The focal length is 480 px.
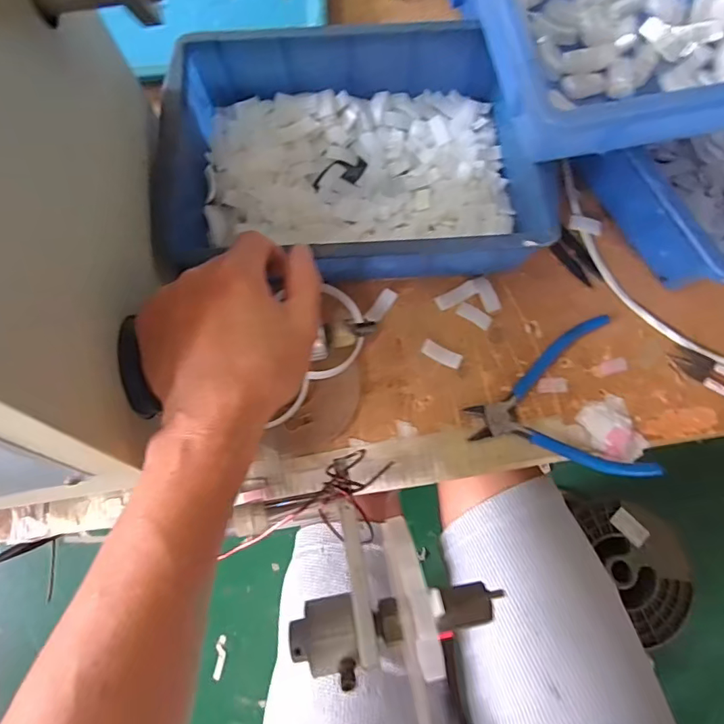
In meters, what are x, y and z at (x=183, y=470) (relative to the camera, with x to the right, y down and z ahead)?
(-0.085, 0.050, 0.231)

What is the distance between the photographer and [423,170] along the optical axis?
428 millimetres

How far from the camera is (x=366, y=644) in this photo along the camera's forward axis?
11.07 inches

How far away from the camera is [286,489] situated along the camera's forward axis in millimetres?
388

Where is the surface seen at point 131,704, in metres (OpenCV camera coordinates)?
(-0.095, 0.139, 0.206)

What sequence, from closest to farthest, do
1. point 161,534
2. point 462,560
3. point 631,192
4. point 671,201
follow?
point 161,534 → point 671,201 → point 631,192 → point 462,560

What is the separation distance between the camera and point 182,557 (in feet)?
0.72

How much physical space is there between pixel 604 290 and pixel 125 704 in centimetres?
42.6

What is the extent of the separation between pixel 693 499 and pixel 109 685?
3.969 feet

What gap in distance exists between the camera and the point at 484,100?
0.44 metres

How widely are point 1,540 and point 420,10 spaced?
2.022 feet

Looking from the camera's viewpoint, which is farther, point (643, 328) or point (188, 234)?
point (643, 328)

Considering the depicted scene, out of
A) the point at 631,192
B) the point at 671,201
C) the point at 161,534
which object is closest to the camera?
the point at 161,534

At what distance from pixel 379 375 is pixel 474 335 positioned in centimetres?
8.8

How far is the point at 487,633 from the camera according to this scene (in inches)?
17.07

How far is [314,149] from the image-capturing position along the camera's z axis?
0.43 m

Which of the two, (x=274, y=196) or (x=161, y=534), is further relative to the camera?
(x=274, y=196)

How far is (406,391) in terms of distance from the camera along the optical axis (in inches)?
15.90

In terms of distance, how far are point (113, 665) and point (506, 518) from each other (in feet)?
1.10

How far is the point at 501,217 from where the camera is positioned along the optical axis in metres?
0.40

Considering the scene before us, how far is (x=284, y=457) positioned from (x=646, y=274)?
0.35 m

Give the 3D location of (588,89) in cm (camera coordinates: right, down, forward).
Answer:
(17.0, -20.7, 35.3)

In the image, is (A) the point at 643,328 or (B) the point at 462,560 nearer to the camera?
(A) the point at 643,328
